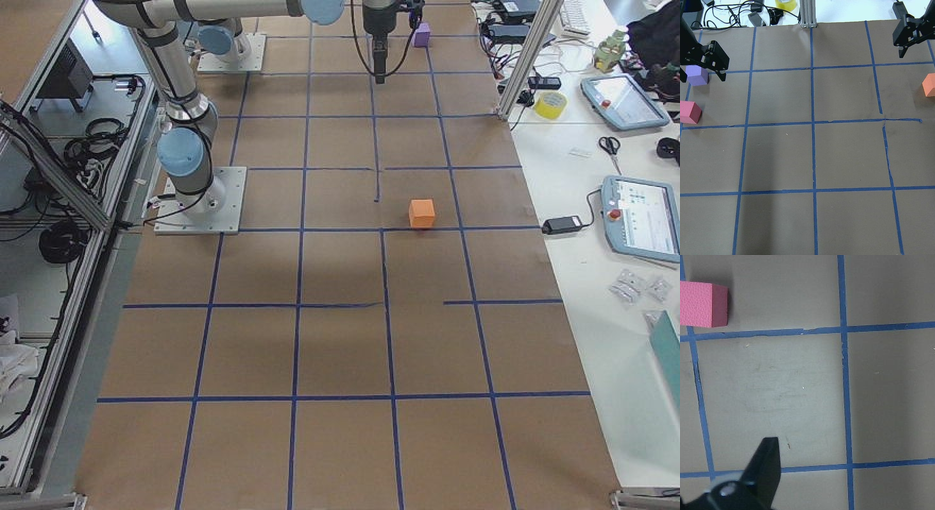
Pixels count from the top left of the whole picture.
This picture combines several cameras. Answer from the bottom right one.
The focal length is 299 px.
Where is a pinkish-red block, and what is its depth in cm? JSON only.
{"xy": [697, 304], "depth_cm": 40.1}
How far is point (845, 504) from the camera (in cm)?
53.8
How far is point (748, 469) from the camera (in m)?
0.112
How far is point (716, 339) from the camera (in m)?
0.471
